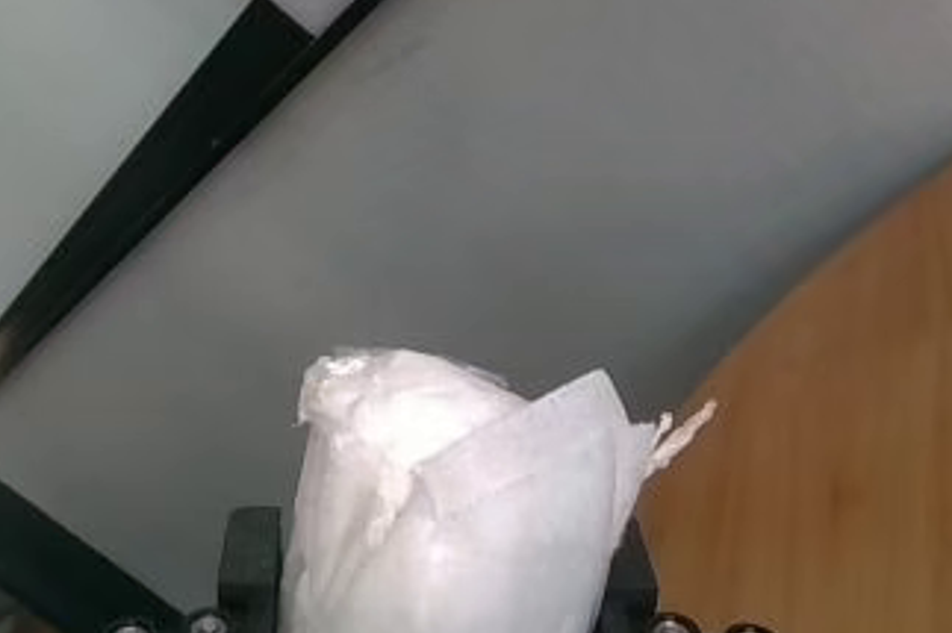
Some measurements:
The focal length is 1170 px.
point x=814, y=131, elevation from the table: 0.031 meters.
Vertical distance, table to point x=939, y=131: 0.000 meters.
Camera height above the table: 0.287 meters.
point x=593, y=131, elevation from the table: 0.095 meters.
